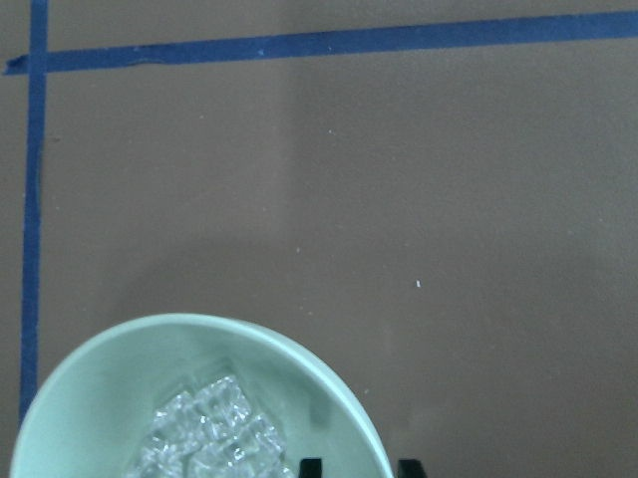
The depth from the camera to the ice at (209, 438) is 19.1 centimeters.
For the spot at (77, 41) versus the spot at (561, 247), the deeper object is the spot at (77, 41).
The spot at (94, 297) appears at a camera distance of 21.5 centimeters.
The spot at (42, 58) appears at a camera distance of 22.2 centimeters.
